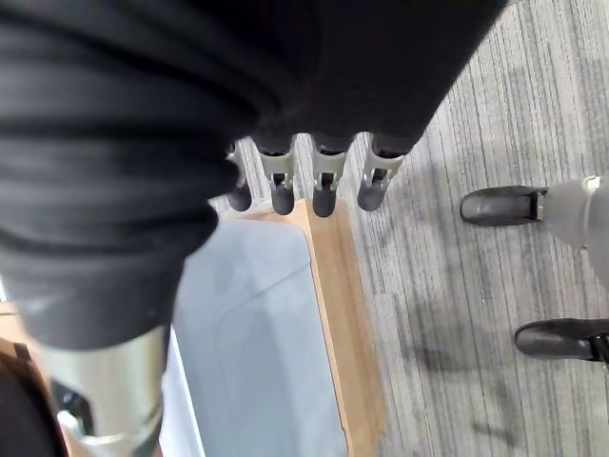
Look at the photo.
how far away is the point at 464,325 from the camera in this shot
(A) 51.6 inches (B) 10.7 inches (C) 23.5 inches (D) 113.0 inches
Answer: (C)
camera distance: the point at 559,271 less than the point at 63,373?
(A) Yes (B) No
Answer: (B)
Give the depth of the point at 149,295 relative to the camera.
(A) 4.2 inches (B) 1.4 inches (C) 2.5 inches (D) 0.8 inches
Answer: (C)
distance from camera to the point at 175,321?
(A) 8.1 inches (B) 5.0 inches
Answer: (A)
